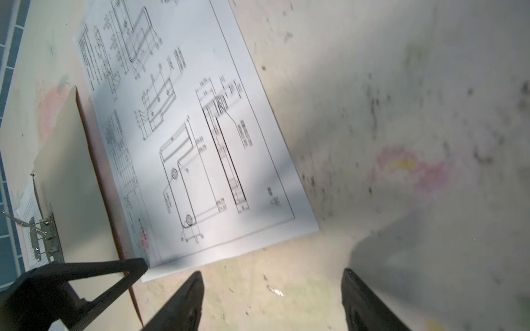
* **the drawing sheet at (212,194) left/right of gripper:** left
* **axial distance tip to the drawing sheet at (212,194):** 2.3 inches
